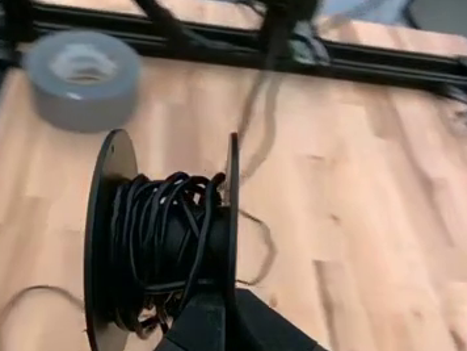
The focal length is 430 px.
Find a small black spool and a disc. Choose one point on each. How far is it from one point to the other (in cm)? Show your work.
Small black spool: at (116, 296), depth ≈ 12.7 cm
Disc: at (116, 167), depth ≈ 13.6 cm
Difference across the image ≈ 4.0 cm
Depth difference = 13.6 - 12.7 = 0.9 cm
Total distance = √(difference across the image² + depth difference²) = √(4.0² + 0.9²) = 4.1 cm
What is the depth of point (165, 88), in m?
0.576
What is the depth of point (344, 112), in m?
0.601
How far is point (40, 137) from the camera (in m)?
0.492
